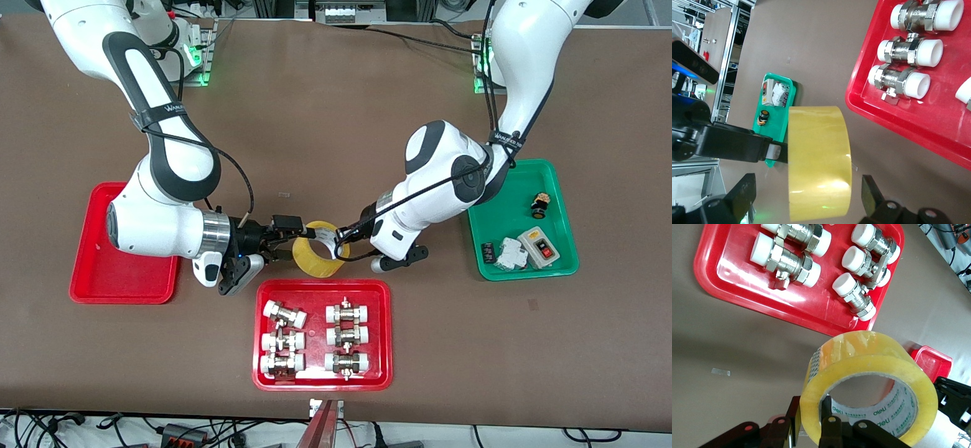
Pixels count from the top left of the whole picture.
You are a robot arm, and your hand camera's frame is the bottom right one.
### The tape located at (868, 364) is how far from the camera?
Approx. 5.1 in.

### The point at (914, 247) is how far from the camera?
Approx. 17.7 in.

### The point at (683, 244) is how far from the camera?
Approx. 9.3 in.

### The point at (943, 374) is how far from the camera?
Approx. 25.7 in.

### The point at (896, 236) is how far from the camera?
Approx. 14.9 in.

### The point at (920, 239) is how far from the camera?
Approx. 17.9 in.

